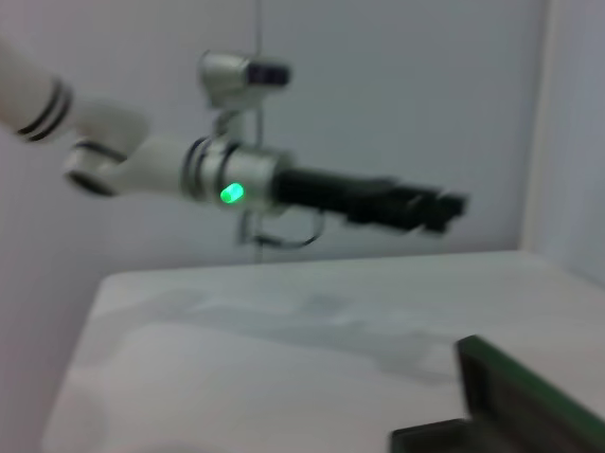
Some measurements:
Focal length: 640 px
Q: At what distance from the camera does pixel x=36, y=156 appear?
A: about 73.5 centimeters
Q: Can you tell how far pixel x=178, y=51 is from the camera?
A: about 73.2 centimeters
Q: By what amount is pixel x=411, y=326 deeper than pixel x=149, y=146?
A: about 11.5 centimeters
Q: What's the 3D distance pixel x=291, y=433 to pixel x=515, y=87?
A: about 58.6 centimeters
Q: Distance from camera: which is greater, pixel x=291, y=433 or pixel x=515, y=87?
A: pixel x=515, y=87
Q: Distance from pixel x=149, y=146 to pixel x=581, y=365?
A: about 42.7 centimeters
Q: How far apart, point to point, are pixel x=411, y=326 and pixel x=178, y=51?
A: about 40.0 centimeters
